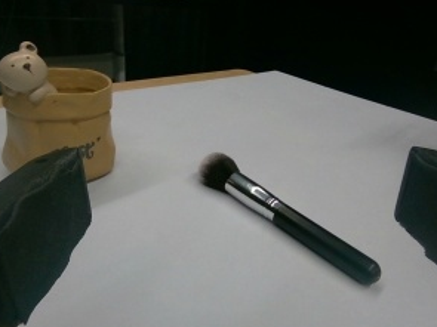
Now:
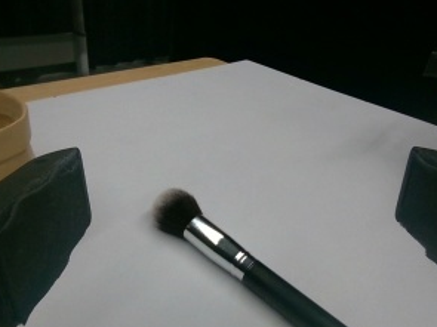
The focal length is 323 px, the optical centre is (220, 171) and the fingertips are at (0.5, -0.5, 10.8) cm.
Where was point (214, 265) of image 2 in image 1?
[250, 210]
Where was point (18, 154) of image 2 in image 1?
[104, 113]
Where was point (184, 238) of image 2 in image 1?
[225, 191]
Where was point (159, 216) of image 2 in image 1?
[205, 172]
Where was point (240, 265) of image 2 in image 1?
[271, 207]
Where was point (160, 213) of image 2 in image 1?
[206, 169]
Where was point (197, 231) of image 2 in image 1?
[236, 183]
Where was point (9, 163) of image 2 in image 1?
[98, 119]
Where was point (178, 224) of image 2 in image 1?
[220, 178]
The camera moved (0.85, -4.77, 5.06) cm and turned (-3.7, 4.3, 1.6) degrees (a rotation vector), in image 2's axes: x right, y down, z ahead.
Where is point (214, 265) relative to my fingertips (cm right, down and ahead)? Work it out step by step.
In image 1: (250, 210)
Lens distortion: small
Corrected for the turn = (250, 210) rotated by (3.7, -4.3, -1.6) degrees = (226, 188)
Disparity in y = 188 − 265 = -77 px
Pixels from centre = 188 − 171 = 17 px
Depth = (focal length × move down − pixels from centre × move ahead) / disparity = (323 × (-4.77) − 17 × 5.06) / (-77) = (-1540.71 − 86.02) / (-77) = -1626.73 / (-77) = 21.1 cm
Right of the camera = (x − centre x) × depth / focal length = (214 − 220) × 21.1 / 323 = -0.4 cm
Down from the camera = (y − centre y) × depth / focal length = (265 − 171) × 21.1 / 323 = 6.1 cm
Offset = (right, down, depth) − fingertips = (-0.4, 6.1, 21.1) − (0.5, -0.5, 10.8) = (-0.9, 6.6, 10.3) cm
If I closed now, would that point be between the fingertips? no
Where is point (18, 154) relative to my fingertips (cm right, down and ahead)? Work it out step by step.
In image 1: (104, 113)
Lens distortion: small
Corrected for the turn = (104, 113) rotated by (3.7, -4.3, -1.6) degrees = (72, 93)
Disparity in y = 93 − 154 = -61 px
Pixels from centre = 93 − 171 = -78 px
Depth = (focal length × move down − pixels from centre × move ahead) / disparity = (323 × (-4.77) − (-78) × 5.06) / (-61) = (-1540.71 − (-394.68)) / (-61) = -1146.03 / (-61) = 18.8 cm
Right of the camera = (x − centre x) × depth / focal length = (18 − 220) × 18.8 / 323 = -11.8 cm
Down from the camera = (y − centre y) × depth / focal length = (154 − 171) × 18.8 / 323 = -1.0 cm
Offset = (right, down, depth) − fingertips = (-11.8, -1.0, 18.8) − (0.5, -0.5, 10.8) = (-12.3, -0.5, 8.0) cm
If I closed now, would that point be between the fingertips? no
